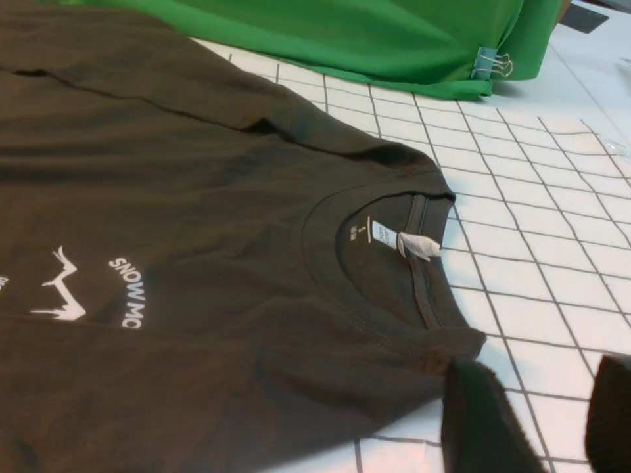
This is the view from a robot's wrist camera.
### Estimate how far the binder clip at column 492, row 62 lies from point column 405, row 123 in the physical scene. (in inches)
5.7

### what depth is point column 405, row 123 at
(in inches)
21.5

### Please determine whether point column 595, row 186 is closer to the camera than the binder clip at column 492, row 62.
Yep.

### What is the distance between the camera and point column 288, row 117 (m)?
0.484

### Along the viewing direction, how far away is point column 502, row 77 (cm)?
64.5

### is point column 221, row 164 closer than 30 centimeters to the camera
Nope.

